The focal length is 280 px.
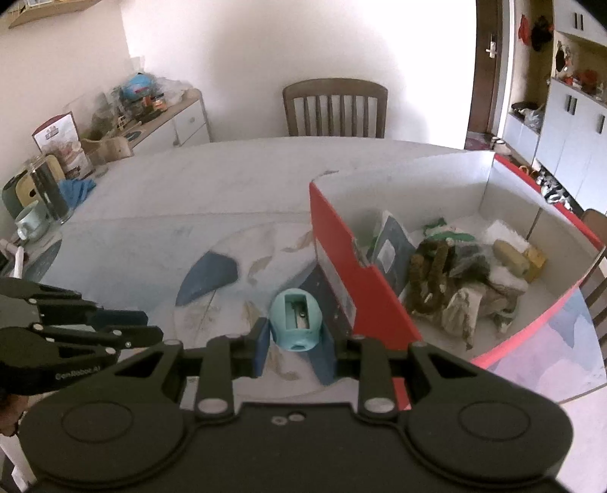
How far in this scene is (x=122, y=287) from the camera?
34.2 centimetres

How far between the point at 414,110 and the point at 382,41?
361 millimetres

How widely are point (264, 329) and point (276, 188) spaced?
14.91 inches

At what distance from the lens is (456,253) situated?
9.53 inches

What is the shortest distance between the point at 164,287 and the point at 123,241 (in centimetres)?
16.4

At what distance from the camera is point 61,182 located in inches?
20.74

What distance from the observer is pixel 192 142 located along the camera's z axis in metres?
1.12

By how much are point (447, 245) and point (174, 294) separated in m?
0.31

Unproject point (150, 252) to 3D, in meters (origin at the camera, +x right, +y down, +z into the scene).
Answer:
(-0.219, -0.010, 0.387)

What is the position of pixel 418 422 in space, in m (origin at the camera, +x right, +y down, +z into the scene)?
(0.025, 0.034, 0.048)

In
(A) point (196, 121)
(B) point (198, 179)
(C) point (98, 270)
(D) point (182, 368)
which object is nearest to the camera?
(D) point (182, 368)

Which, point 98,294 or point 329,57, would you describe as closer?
point 98,294

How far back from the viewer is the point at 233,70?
1055 millimetres

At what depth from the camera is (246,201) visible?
17.71 inches

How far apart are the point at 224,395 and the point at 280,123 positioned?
1355 mm

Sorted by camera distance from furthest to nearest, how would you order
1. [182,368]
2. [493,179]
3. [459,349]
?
[493,179] > [459,349] > [182,368]

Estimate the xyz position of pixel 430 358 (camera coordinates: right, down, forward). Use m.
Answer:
(0.043, 0.032, 0.079)

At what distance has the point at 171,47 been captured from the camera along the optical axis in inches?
37.70

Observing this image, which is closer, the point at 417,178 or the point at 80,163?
the point at 417,178

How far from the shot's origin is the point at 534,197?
0.834 ft

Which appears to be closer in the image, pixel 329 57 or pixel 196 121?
pixel 329 57

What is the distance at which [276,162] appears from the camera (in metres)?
0.54

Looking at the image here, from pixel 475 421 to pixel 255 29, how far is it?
1.35 metres
